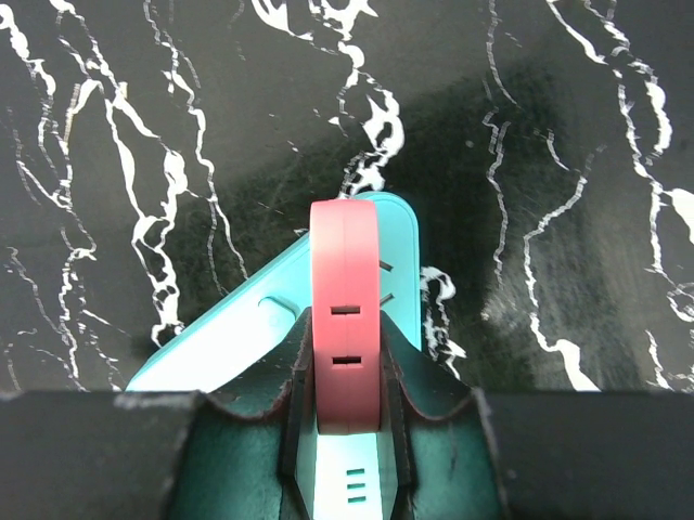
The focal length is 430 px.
Give the depth of the surface at (93, 290) relative to the camera.
(a) 77 mm (b) 134 mm (c) 234 mm (d) 408 mm
(c) 234 mm
Need depth of the pink plug block at (346, 315) from the camera.
(a) 200 mm (b) 32 mm (c) 59 mm (d) 109 mm
(d) 109 mm
What's the depth of the surface at (92, 410) in this frame?
(a) 66 mm (b) 128 mm (c) 34 mm (d) 17 mm
(c) 34 mm
distance from camera to the surface at (354, 463)?
(a) 101 mm (b) 173 mm
(b) 173 mm
Camera distance of the surface at (111, 68)?
(a) 111 mm (b) 210 mm (c) 397 mm
(b) 210 mm
how far away is the surface at (22, 208) from the camera in this shot
(a) 455 mm (b) 1684 mm (c) 876 mm (d) 237 mm
(d) 237 mm
